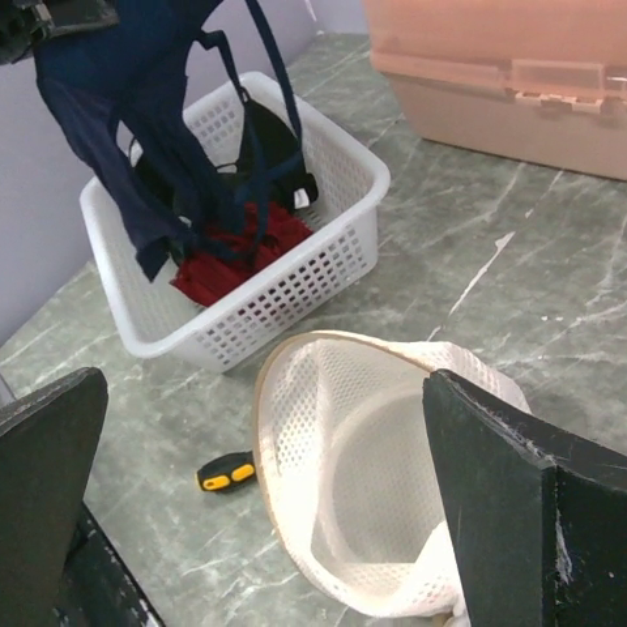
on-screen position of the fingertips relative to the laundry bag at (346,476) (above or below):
Above.
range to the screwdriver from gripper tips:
32.5 centimetres.
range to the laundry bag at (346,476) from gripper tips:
30.3 centimetres.
